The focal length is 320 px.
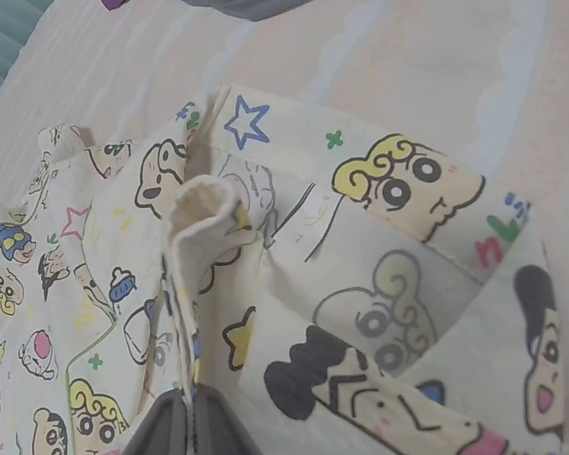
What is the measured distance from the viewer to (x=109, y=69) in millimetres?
270

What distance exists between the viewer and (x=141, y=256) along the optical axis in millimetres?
143

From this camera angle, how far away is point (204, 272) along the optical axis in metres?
0.12

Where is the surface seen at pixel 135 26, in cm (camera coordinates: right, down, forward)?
(-14.2, -21.4, 27.5)

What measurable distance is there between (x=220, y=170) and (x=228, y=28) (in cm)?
11.3

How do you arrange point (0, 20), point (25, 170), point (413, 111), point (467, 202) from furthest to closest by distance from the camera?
point (0, 20) > point (25, 170) > point (413, 111) > point (467, 202)

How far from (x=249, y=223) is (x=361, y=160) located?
0.05 meters

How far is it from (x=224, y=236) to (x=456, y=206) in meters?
0.08

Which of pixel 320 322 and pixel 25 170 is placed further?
pixel 25 170

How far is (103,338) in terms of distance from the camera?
0.14 metres

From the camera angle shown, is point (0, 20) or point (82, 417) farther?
point (0, 20)

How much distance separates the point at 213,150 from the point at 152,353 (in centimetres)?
10.3

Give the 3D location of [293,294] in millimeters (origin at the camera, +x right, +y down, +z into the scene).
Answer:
(4, 23, 113)

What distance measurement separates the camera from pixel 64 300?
0.581ft

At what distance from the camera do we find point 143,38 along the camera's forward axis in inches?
9.97

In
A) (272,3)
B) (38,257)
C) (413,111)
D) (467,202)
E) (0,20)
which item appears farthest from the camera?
(0,20)

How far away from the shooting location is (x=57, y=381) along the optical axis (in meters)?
0.16

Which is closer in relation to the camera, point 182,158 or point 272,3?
point 182,158

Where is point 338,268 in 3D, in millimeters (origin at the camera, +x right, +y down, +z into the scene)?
(19, 14, 114)

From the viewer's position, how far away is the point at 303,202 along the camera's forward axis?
12.7 centimetres

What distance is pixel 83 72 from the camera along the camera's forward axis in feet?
1.02

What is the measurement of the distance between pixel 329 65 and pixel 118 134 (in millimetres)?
165

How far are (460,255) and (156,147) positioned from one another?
5.25 inches
